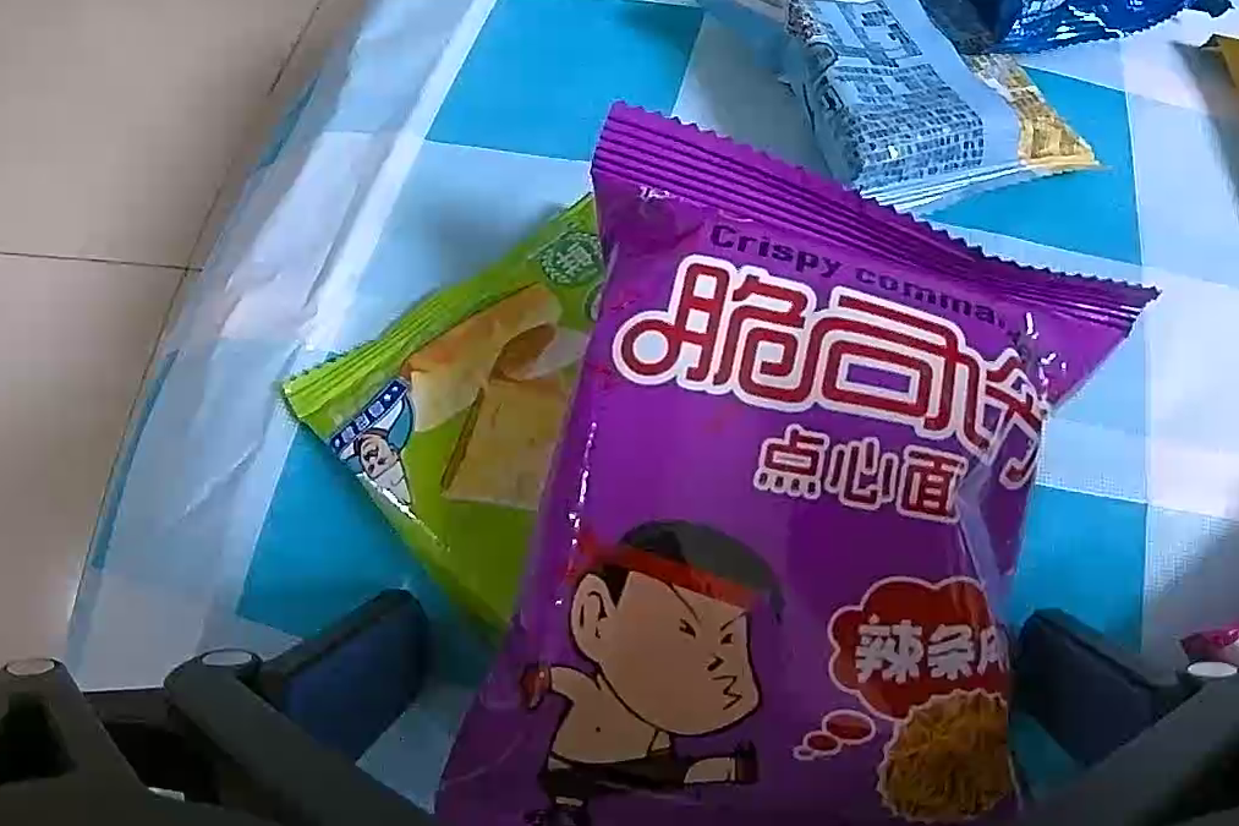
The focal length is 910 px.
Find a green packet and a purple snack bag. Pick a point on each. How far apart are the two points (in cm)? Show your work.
Green packet: at (443, 415), depth ≈ 15.2 cm
Purple snack bag: at (755, 647), depth ≈ 11.1 cm
Gap across the image ≈ 5.9 cm
Depth gap = 15.2 - 11.1 = 4.1 cm
Straight-line distance = sqrt(gap across the image^2 + depth gap^2) = sqrt(5.9^2 + 4.1^2) = 7.2 cm
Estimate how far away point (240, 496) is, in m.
0.155
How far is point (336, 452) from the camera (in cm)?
15.1
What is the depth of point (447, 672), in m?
0.142
